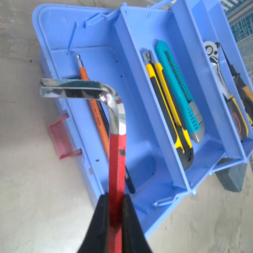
Depth comparison of the red hex key located at (117, 157) and the teal utility knife located at (178, 87): the farther is the teal utility knife.
Depth comparison of the orange hex key located at (95, 109) and the spot at (134, 61): the farther is the orange hex key located at (95, 109).
Depth comparison of the spot at (162, 67) and the spot at (71, 17): the farther is the spot at (162, 67).
Depth comparison of the spot at (210, 71) and the spot at (187, 209): the farther is the spot at (187, 209).
Depth comparison of the spot at (199, 69) and the spot at (157, 239): the farther is the spot at (157, 239).
A string stretched from the orange hex key located at (95, 109) to the teal utility knife located at (178, 87) would measure 130 mm.
